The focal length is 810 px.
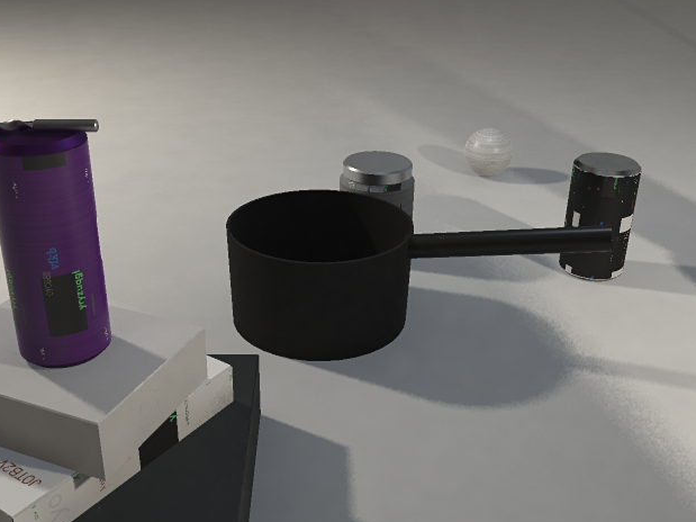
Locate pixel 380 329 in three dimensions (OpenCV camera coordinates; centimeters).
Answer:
(2.9, 6.0, 70.8)

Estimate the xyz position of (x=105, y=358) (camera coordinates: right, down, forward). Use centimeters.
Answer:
(-14.3, 5.7, 47.2)

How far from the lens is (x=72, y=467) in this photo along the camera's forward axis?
439 mm

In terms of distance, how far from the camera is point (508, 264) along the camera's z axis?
2.881 feet

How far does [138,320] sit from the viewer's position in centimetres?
51.3

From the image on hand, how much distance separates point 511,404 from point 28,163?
41.4 centimetres

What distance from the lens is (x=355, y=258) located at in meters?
0.826

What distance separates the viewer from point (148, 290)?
2.646 feet

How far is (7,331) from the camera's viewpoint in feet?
1.631

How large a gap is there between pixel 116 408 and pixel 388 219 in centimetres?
40.6

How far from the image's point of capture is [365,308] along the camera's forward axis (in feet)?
2.253

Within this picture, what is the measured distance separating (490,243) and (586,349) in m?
0.138

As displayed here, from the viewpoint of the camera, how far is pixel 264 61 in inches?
70.40

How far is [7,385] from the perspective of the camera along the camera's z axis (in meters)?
0.446

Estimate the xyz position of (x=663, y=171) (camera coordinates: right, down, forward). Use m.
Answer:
(0.454, -0.128, 1.166)

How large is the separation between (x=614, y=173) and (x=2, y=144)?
0.584 m
